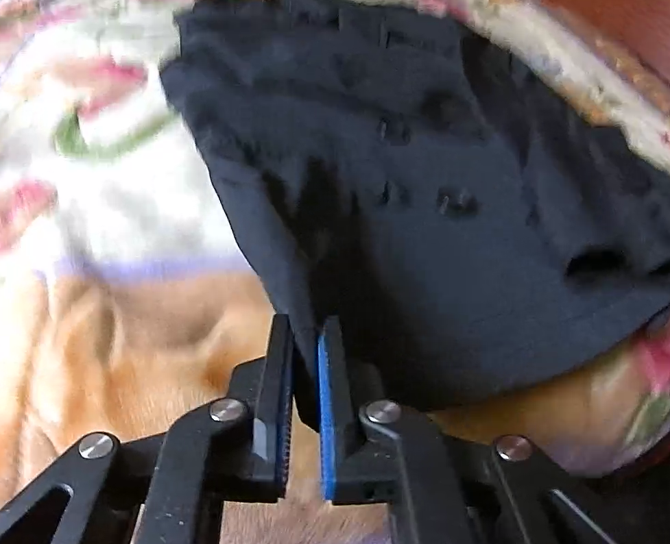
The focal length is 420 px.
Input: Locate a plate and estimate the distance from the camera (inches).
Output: I can't tell, because I don't see any plate.
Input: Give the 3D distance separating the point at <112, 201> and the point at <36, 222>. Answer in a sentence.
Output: The distance separating the point at <112, 201> and the point at <36, 222> is roughly 1.9 inches.
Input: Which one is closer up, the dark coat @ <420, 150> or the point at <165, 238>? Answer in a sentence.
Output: Between the dark coat @ <420, 150> and the point at <165, 238>, the one that comes first in depth is the point at <165, 238>.
